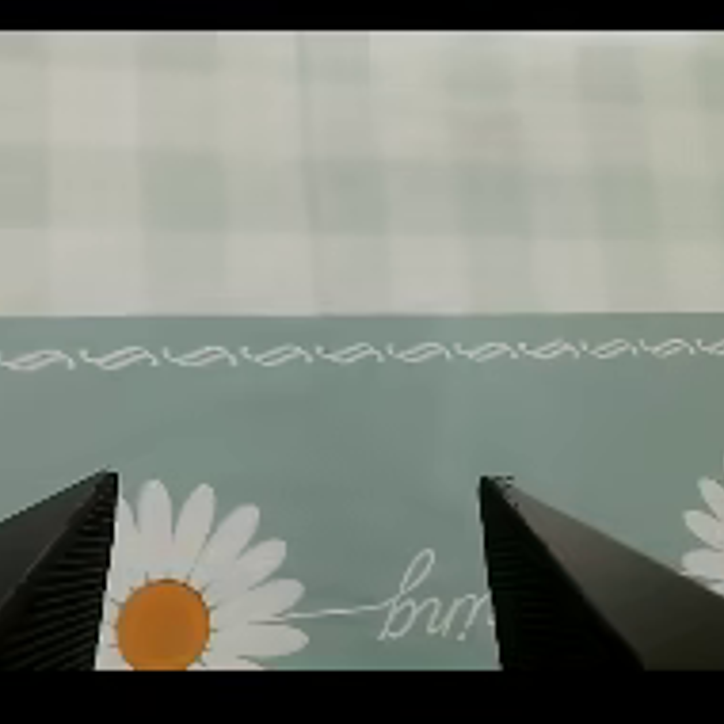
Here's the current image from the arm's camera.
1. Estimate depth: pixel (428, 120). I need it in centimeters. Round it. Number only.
46
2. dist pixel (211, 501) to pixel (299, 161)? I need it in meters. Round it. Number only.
0.16
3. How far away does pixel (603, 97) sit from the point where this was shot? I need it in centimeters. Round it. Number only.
50
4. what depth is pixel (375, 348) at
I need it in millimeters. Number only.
422
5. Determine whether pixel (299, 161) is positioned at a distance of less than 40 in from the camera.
yes
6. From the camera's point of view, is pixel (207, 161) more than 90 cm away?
no
